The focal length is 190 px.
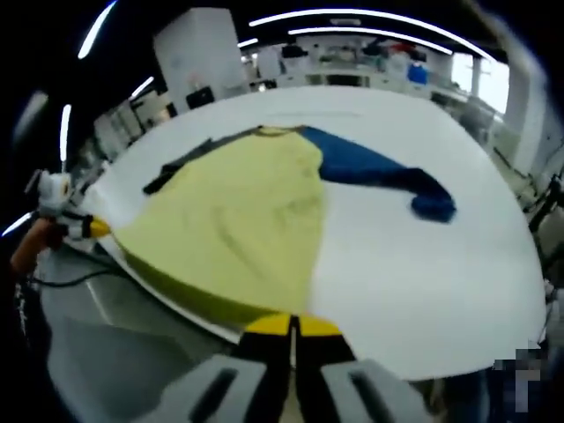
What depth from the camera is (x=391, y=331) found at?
12.7 cm

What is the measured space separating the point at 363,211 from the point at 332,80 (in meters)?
3.363

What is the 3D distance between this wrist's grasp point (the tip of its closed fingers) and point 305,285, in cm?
4.2

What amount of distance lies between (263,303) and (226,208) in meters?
0.152

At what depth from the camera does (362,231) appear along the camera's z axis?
0.652 ft

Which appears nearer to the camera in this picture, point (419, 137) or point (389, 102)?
point (419, 137)

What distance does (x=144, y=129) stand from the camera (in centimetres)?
358.5

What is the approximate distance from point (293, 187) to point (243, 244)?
110 millimetres

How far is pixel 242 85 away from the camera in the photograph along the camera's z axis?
7.020 feet

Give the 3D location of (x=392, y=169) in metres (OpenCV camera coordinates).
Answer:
(0.146, -0.084, 0.223)

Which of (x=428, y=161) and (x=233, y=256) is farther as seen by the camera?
(x=428, y=161)

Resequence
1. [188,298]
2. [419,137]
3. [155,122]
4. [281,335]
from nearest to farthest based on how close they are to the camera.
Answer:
[281,335] < [188,298] < [419,137] < [155,122]

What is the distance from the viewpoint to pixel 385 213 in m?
0.209

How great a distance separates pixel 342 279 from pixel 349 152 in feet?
0.768

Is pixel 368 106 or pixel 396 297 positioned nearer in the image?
pixel 396 297

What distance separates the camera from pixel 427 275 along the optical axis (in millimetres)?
149

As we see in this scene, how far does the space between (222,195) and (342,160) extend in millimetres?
201

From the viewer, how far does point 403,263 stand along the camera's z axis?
165 millimetres

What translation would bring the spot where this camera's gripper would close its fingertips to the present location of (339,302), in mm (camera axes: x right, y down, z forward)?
(35, 12, 27)

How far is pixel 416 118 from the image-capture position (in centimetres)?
42.1

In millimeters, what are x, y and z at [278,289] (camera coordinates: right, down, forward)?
(-11, 58, 170)

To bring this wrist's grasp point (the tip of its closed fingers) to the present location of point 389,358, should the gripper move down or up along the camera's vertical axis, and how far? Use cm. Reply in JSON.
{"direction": "down", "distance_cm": 5.5}

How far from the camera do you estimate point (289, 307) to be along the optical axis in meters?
0.157

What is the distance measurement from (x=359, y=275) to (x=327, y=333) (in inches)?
3.90

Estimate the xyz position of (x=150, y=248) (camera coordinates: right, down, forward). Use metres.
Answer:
(-0.218, 0.031, 0.230)

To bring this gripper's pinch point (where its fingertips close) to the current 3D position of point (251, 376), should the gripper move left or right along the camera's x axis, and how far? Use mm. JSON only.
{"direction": "left", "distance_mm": 24}

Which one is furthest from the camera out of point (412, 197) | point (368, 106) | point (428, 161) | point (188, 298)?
point (368, 106)
